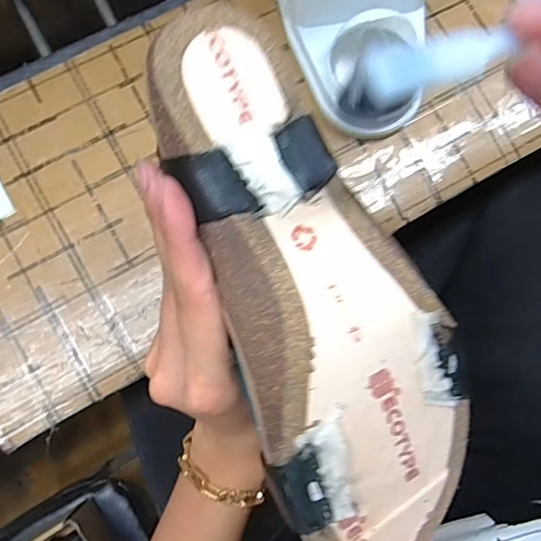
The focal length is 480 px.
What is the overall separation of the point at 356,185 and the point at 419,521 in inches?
9.30

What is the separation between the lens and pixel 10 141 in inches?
14.23

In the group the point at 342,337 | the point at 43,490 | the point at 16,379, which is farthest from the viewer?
the point at 43,490

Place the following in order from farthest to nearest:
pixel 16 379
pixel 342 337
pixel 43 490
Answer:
pixel 43 490 > pixel 16 379 > pixel 342 337

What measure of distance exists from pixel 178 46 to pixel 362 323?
4.78 inches

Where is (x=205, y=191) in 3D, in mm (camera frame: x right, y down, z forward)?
(-24, -30, 182)

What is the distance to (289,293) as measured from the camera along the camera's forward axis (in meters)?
0.17

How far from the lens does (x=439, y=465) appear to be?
18.9cm

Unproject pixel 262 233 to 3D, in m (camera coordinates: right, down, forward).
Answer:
(-0.003, -0.014, 0.179)

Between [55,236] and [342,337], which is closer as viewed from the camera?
[342,337]

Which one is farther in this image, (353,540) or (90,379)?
(90,379)

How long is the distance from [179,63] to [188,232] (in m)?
0.06

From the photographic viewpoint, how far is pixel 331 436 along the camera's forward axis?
0.16 metres

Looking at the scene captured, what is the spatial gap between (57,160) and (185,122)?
0.723ft

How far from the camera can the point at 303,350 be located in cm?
16.8

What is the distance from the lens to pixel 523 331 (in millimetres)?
463

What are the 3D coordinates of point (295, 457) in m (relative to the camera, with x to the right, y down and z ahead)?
(0.009, 0.064, 0.162)

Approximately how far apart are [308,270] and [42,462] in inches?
45.39

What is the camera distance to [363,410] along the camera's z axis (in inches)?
6.73

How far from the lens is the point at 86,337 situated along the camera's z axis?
1.127 feet

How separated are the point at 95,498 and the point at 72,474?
2.178ft

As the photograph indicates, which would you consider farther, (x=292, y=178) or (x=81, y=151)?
(x=81, y=151)

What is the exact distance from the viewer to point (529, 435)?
46.1 centimetres
